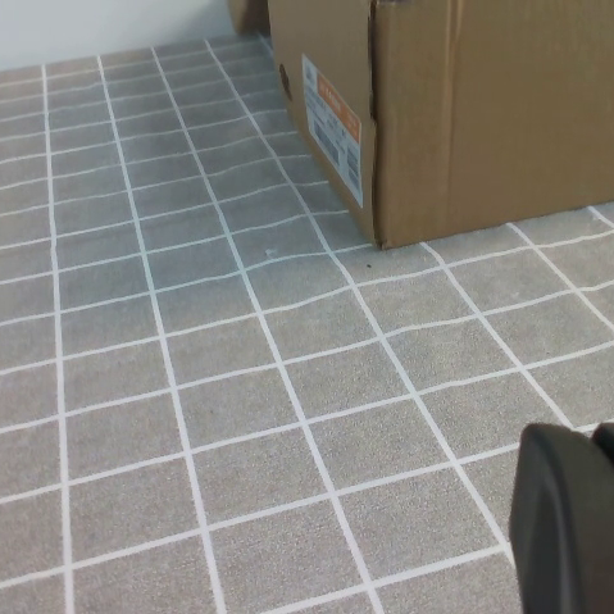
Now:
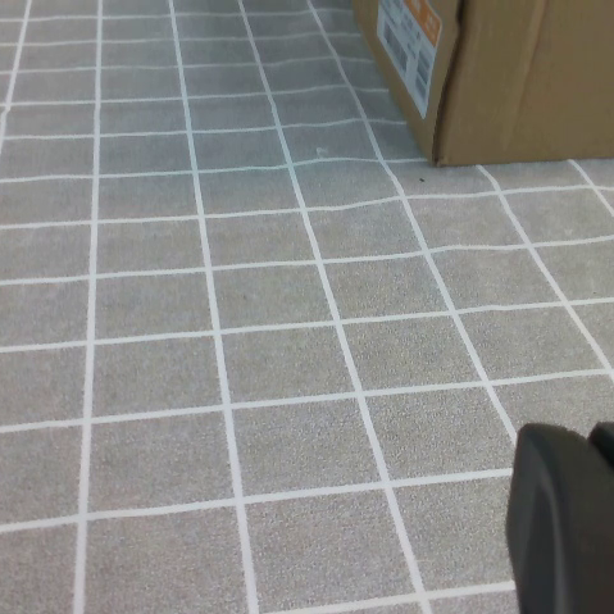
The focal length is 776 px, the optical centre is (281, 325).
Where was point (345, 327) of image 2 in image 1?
[311, 426]
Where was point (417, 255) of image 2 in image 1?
[373, 342]
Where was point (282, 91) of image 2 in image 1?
[228, 199]
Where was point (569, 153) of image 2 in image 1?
[506, 217]
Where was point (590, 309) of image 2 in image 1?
[545, 370]
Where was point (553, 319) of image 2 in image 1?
[510, 386]
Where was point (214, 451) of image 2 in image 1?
[196, 579]
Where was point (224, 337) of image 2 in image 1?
[196, 456]
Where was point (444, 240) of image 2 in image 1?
[397, 322]
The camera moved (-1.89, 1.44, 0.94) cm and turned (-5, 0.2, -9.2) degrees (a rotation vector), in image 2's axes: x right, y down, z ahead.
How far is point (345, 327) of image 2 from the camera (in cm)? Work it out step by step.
Same point in image 1: (311, 426)
Lens distortion: small
Corrected for the turn = (311, 426) rotated by (5, -0.2, 9.2) degrees = (297, 361)
Parallax in x = 297 - 345 = -48 px
Pixels from centre = 297 - 281 = 16 px
Depth = (focal length * move right - pixels from centre * move ahead) / parallax = (776 * (-1.89) - 16 * 0.94) / (-48) = (-1466.64 - 15.04) / (-48) = -1481.68 / (-48) = 30.9 cm
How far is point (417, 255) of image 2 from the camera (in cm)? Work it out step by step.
Same point in image 1: (373, 342)
Lens distortion: small
Corrected for the turn = (373, 342) rotated by (5, -0.2, 9.2) degrees = (372, 289)
Parallax in x = 372 - 417 = -45 px
Pixels from centre = 372 - 281 = 91 px
Depth = (focal length * move right - pixels from centre * move ahead) / parallax = (776 * (-1.89) - 91 * 0.94) / (-45) = (-1466.64 - 85.54) / (-45) = -1552.18 / (-45) = 34.5 cm
